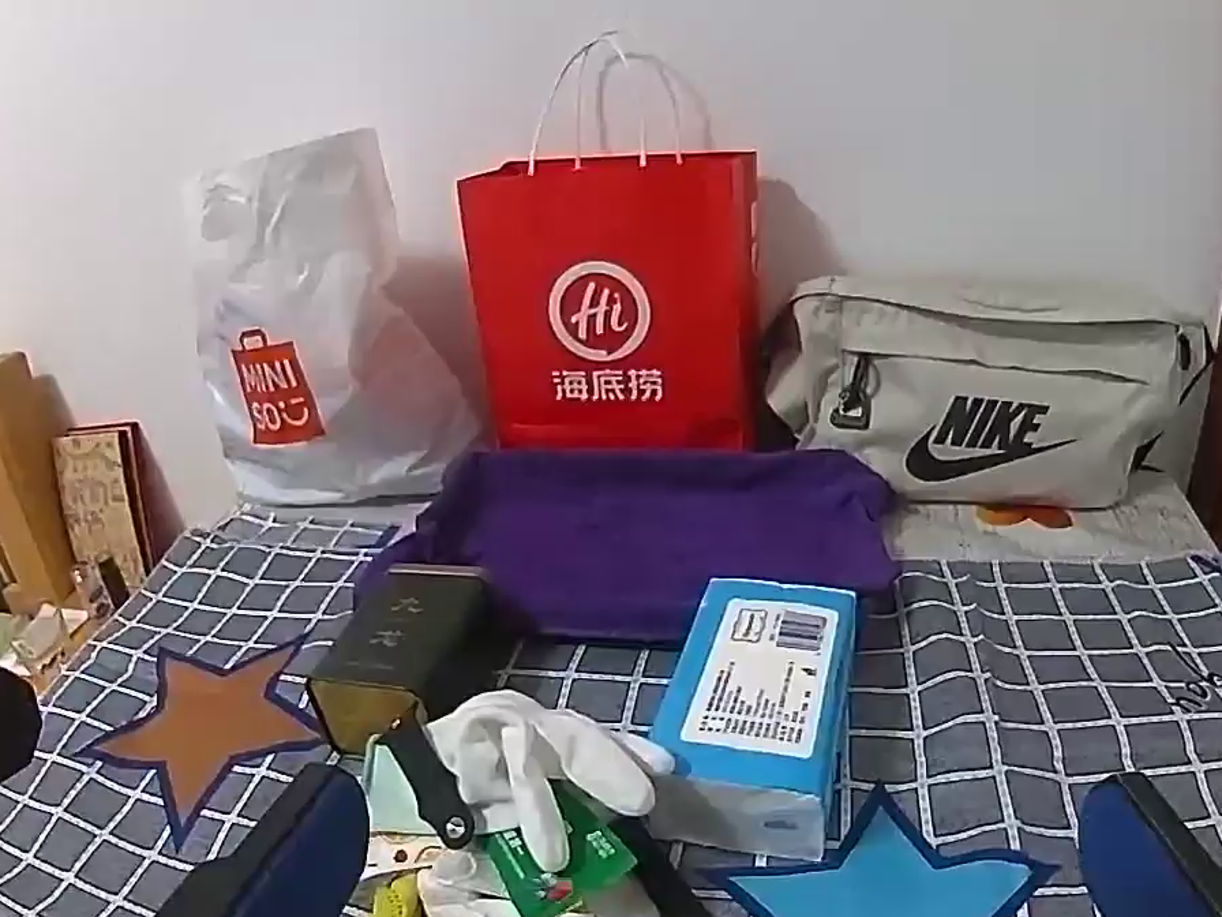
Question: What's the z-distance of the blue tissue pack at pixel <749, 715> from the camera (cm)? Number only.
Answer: 40.5

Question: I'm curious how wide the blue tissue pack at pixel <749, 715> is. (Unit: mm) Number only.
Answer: 93

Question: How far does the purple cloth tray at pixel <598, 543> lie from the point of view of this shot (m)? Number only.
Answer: 0.643

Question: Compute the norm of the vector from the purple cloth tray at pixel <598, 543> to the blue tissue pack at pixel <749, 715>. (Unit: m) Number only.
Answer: 0.274

